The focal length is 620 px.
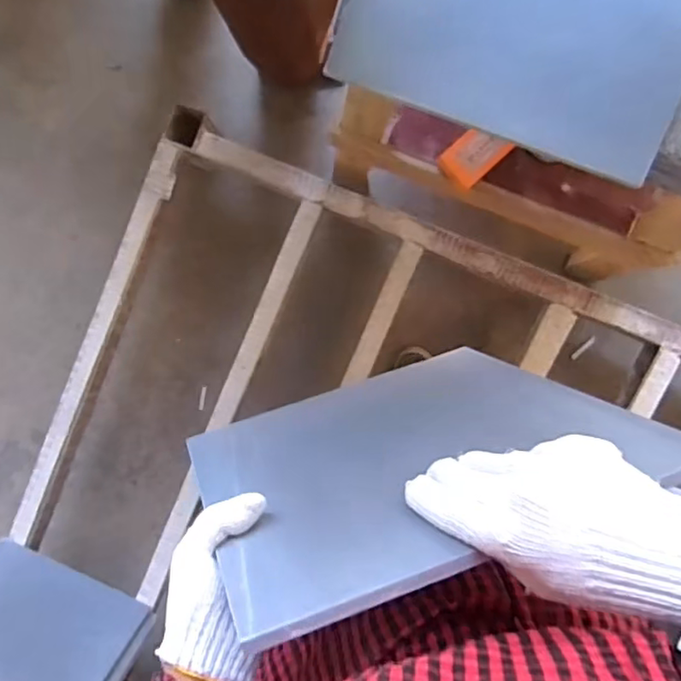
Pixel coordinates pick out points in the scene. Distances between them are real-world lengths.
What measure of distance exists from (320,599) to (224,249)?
95.8cm

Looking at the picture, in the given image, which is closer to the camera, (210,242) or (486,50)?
(486,50)

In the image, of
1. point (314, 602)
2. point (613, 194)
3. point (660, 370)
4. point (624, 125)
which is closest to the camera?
point (314, 602)

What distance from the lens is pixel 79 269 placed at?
46.81 inches

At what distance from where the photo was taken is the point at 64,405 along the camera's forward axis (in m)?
1.037

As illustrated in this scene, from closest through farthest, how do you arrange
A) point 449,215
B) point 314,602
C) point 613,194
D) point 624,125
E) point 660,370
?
point 314,602 → point 624,125 → point 613,194 → point 660,370 → point 449,215

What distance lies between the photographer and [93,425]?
45.50 inches

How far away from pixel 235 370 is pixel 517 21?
657mm

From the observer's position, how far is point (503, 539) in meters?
0.315

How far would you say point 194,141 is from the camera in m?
1.041

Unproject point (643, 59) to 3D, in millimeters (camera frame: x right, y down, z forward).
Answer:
(264, -245, 585)

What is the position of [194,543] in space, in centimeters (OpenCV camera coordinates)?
(-9.4, 13.0, 38.2)

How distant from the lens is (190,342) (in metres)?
1.210

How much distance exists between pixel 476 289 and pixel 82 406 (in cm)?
75.9

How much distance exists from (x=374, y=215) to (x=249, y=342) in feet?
0.968

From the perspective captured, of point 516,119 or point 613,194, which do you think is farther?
point 613,194

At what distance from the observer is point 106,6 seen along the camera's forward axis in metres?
1.165

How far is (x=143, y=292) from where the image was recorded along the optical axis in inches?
45.94

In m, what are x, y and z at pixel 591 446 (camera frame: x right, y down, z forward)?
(0.136, 0.058, 0.346)

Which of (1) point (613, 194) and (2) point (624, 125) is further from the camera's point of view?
(1) point (613, 194)

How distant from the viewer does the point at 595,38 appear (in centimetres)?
58.8

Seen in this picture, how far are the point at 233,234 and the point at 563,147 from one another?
0.729m

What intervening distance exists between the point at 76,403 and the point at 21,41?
734 millimetres
